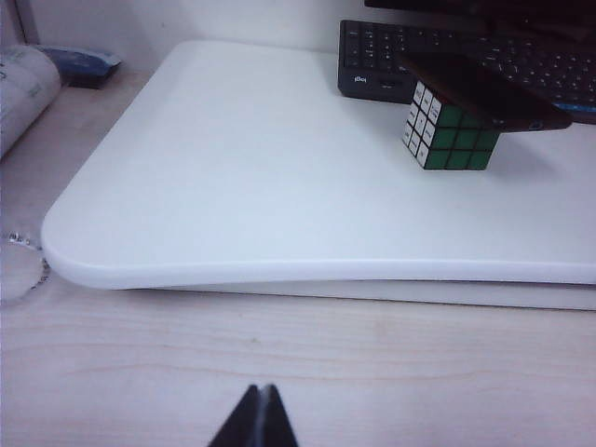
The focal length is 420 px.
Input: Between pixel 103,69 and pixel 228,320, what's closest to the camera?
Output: Between pixel 103,69 and pixel 228,320, the lens is nearest to pixel 228,320.
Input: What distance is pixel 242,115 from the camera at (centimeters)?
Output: Pixel 242,115 appears at a camera distance of 40.9 centimeters.
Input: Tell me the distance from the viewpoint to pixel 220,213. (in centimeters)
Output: The z-distance from the camera to pixel 220,213 is 28.3 centimeters.
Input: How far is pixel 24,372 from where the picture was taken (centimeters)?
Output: Pixel 24,372 sits 24.0 centimeters from the camera.
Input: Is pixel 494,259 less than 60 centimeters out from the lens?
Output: yep
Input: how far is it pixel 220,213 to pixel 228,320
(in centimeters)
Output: As the crow flies, pixel 220,213 to pixel 228,320 is 7.2 centimeters.
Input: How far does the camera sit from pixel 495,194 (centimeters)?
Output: The camera is separated from pixel 495,194 by 33.8 centimeters.
